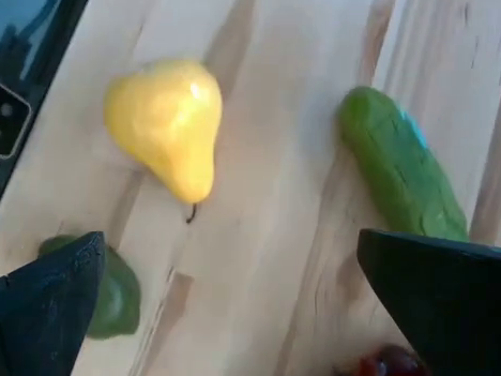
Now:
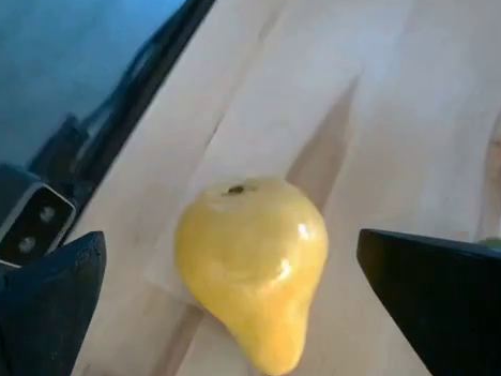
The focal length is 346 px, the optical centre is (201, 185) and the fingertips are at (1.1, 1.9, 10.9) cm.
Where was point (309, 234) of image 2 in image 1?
[203, 91]
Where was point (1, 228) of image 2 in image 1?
out of view
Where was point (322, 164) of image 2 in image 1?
[232, 53]
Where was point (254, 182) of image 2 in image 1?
[161, 62]
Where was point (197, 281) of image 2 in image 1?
[126, 139]
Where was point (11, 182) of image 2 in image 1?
out of view
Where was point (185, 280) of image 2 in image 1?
[118, 140]
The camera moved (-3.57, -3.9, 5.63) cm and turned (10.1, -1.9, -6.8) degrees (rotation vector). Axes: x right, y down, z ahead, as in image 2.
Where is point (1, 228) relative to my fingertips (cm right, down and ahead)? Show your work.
Same point in image 1: out of view, so can't triangulate
Depth by eye ~ 16.0 cm
Right of the camera = (x - centre x) * depth / focal length = (1 - 201) * 16.0 / 346 = -9.2 cm
Down from the camera = (y - centre y) * depth / focal length = (228 - 185) * 16.0 / 346 = 2.0 cm
From the fingertips = (right, down, depth) - fingertips = (-9.2, 2.0, 16.0) - (1.1, 1.9, 10.9) = (-10.3, 0.1, 5.1) cm
Would the fingertips close on that exact spot? no
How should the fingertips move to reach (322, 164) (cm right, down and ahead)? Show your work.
Same point in image 1: (232, 53)
Lens distortion: small
Without the rotation = (232, 53) rotated by (-10.1, 1.9, 6.8) degrees = (253, 124)
Disparity in x = 253 - 322 = -69 px
Pixels from centre = 253 - 201 = 52 px
Depth = (focal length * move right - pixels from centre * move ahead) / disparity = (346 * (-3.57) - 52 * 5.63) / (-69) = (-1235.22 - 292.76) / (-69) = -1527.98 / (-69) = 22.1 cm
Right of the camera = (x - centre x) * depth / focal length = (322 - 201) * 22.1 / 346 = 7.7 cm
Down from the camera = (y - centre y) * depth / focal length = (164 - 185) * 22.1 / 346 = -1.3 cm
From the fingertips = (right, down, depth) - fingertips = (7.7, -1.3, 22.1) - (1.1, 1.9, 10.9) = (6.6, -3.2, 11.2) cm
Would the fingertips close on that exact spot? no
